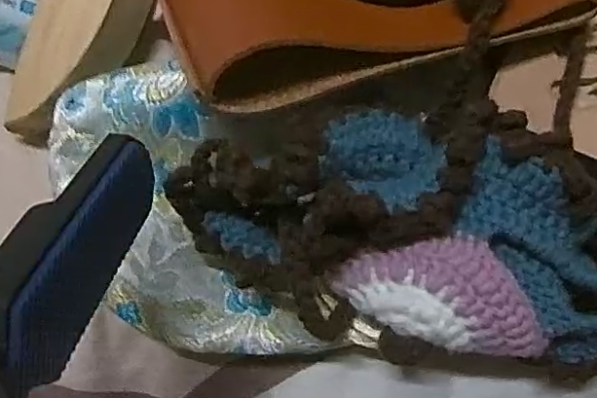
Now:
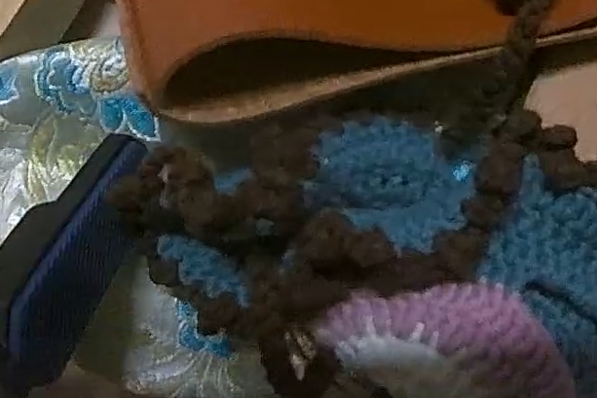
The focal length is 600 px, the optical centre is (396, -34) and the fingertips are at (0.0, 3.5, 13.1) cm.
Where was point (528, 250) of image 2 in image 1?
[493, 209]
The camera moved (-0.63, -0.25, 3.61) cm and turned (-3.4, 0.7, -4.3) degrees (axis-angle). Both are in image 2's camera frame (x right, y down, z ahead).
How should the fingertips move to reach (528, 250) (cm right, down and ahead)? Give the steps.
In image 1: (493, 209)
Lens distortion: too large to triangulate
Depth ≈ 9.1 cm
Right of the camera ≈ 2.2 cm
Down from the camera ≈ 4.8 cm
From the fingertips = (right, down, depth) - fingertips = (2.2, 4.8, 9.1) - (0.0, 3.5, 13.1) = (2.2, 1.3, -4.0) cm
Between the fingers? maybe
